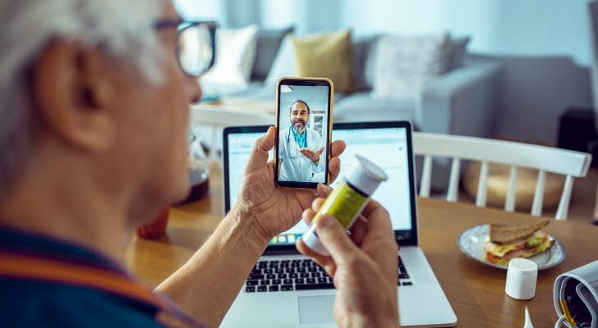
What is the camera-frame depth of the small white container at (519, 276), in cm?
97.4
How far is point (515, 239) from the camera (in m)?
1.101
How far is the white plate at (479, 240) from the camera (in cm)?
112.0
